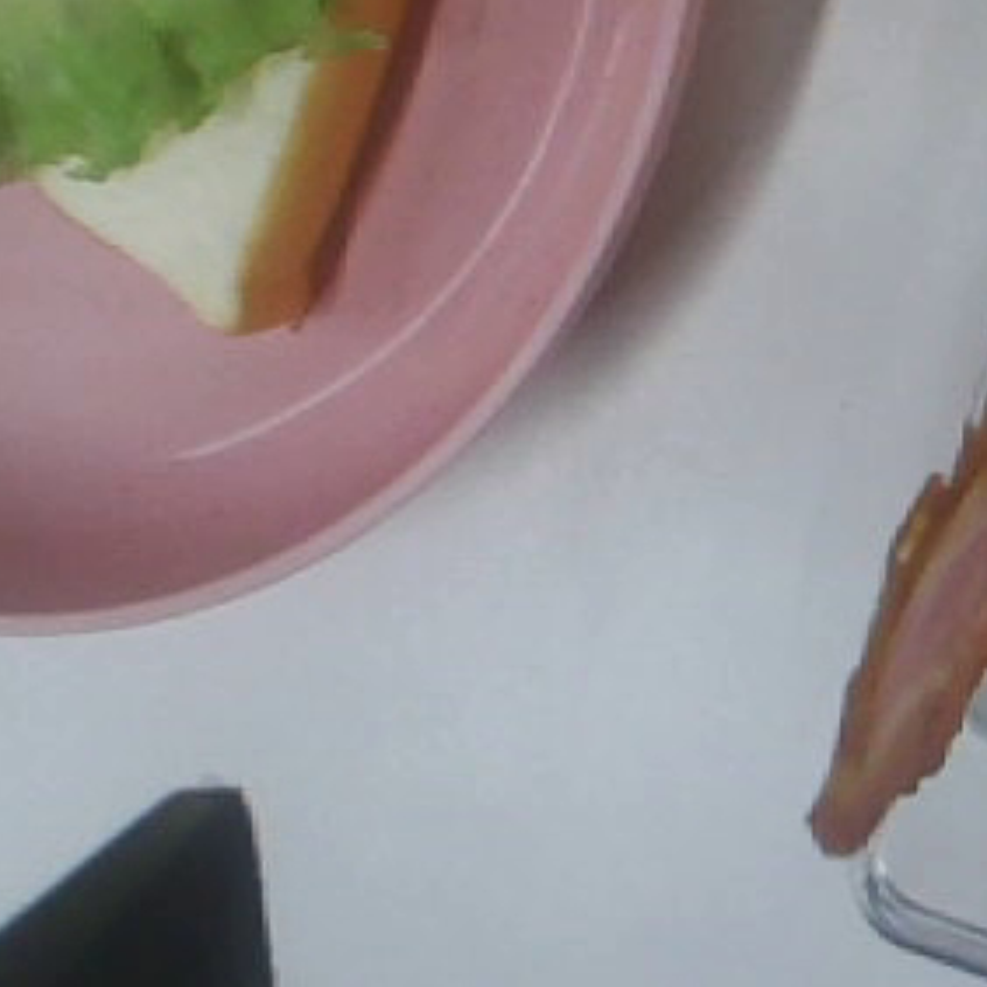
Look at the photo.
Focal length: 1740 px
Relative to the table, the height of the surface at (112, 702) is 0.0 inches.
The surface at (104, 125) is 1.1 inches above the table.
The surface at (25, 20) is 1.1 inches above the table.
